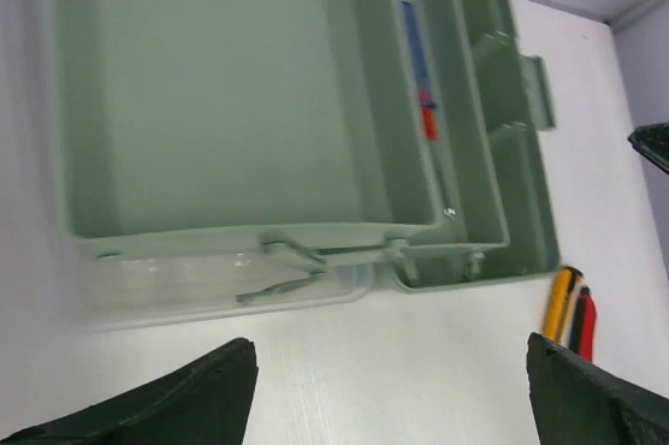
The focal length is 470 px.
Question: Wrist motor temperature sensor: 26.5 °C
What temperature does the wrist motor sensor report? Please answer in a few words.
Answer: 26.5 °C

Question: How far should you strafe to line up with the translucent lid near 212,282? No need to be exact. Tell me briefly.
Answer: Just about 6 inches left.

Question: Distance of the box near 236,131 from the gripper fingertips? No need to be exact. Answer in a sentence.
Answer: The box near 236,131 is 6 inches away.

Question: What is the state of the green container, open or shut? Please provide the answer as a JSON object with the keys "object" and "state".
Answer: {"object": "green container", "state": "open"}

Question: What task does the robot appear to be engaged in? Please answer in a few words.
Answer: Apparently sorting tools into a toolbox

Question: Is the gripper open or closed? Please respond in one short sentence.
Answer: The gripper is open.

